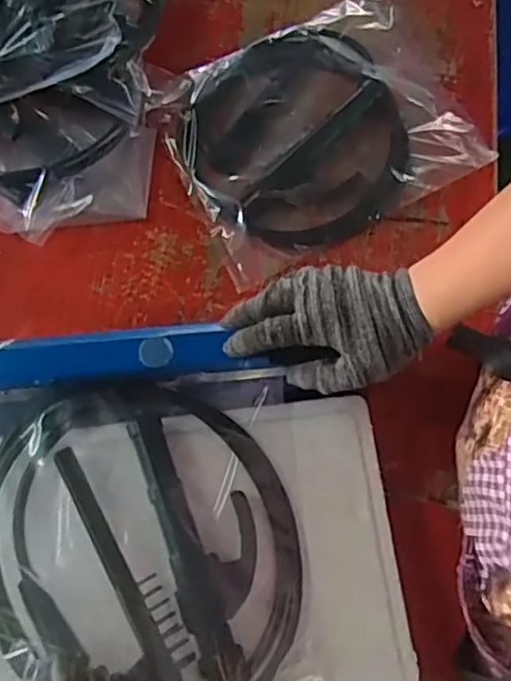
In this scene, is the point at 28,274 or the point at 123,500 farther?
the point at 28,274

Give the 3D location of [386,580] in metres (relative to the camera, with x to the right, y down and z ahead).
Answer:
(0.099, 0.181, 0.508)

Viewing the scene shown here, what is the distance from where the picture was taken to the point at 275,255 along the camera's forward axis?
24.58 inches

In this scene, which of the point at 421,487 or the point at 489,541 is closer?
the point at 489,541

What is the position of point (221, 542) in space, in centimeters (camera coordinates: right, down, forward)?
(-2.6, 15.0, 49.0)

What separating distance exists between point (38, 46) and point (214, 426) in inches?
14.81

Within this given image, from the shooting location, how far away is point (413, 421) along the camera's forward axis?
60.2cm

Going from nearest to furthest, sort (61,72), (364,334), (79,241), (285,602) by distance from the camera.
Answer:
(364,334)
(285,602)
(61,72)
(79,241)

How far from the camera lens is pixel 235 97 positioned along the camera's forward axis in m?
0.645

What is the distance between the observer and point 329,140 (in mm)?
646

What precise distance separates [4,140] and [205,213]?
0.719 ft

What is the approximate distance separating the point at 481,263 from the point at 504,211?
3.4 cm

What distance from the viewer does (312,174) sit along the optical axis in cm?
64.0

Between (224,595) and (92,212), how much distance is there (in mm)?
372

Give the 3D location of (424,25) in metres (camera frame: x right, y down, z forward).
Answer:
(0.187, -0.350, 0.697)

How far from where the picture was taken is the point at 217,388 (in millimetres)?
521

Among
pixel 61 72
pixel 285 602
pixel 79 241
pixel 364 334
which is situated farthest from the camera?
pixel 79 241

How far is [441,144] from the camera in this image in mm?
654

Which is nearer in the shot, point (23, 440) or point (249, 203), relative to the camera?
point (23, 440)

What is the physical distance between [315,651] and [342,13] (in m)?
0.602

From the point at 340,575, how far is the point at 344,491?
6.1 cm

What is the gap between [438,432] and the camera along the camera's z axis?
600 millimetres

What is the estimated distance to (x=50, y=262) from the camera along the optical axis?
613 millimetres
